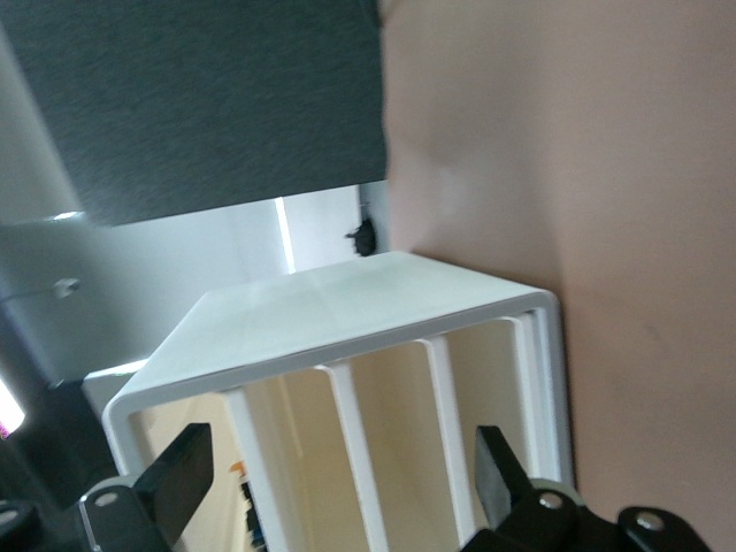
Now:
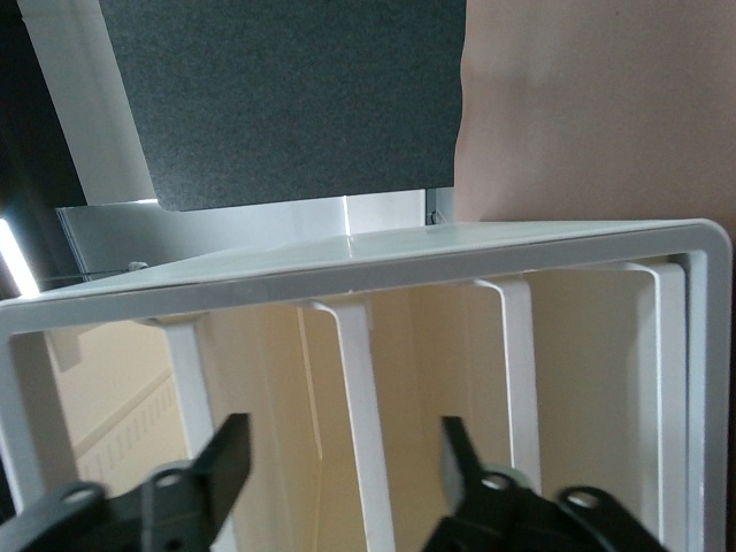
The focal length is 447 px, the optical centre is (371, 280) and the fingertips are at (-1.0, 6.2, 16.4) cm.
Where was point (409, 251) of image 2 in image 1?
[373, 326]
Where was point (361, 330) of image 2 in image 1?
[347, 378]
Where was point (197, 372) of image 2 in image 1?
[248, 418]
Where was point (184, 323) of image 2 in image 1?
[236, 389]
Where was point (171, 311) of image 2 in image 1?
[231, 385]
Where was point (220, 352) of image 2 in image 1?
[253, 401]
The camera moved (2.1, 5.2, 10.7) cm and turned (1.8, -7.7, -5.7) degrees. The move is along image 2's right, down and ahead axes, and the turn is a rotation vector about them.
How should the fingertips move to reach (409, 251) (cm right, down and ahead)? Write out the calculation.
Match in image 1: (373, 326)
Lens distortion: small
Without the rotation = (373, 326) rotated by (-1.8, 7.7, 5.7) degrees = (428, 344)
Parallax in y = 344 - 251 = 93 px
Pixels from centre = 344 - 280 = 64 px
Depth = (focal length * move down - pixels from centre * move ahead) / parallax = (447 * 5.2 - 64 * 10.7) / 93 = (2324.4 - 684.8) / 93 = 1639.6 / 93 = 17.6 cm
Right of the camera = (x - centre x) * depth / focal length = (409 - 371) * 17.6 / 447 = 1.5 cm
Down from the camera = (y - centre y) * depth / focal length = (251 - 280) * 17.6 / 447 = -1.1 cm
Offset = (right, down, depth) - fingertips = (1.5, -1.1, 17.6) - (-1.0, 6.2, 16.4) = (2.5, -7.3, 1.2) cm
Between the fingers? no
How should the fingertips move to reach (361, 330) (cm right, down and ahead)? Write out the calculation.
Match in image 1: (347, 378)
Lens distortion: small
Without the rotation = (347, 378) rotated by (-1.8, 7.7, 5.7) degrees = (397, 393)
Parallax in y = 393 - 330 = 63 px
Pixels from centre = 393 - 280 = 113 px
Depth = (focal length * move down - pixels from centre * move ahead) / parallax = (447 * 5.2 - 113 * 10.7) / 63 = (2324.4 - 1209.1) / 63 = 1115.3 / 63 = 17.7 cm
Right of the camera = (x - centre x) * depth / focal length = (361 - 371) * 17.7 / 447 = -0.4 cm
Down from the camera = (y - centre y) * depth / focal length = (330 - 280) * 17.7 / 447 = 2.0 cm
Offset = (right, down, depth) - fingertips = (-0.4, 2.0, 17.7) - (-1.0, 6.2, 16.4) = (0.6, -4.2, 1.3) cm
Between the fingers? no
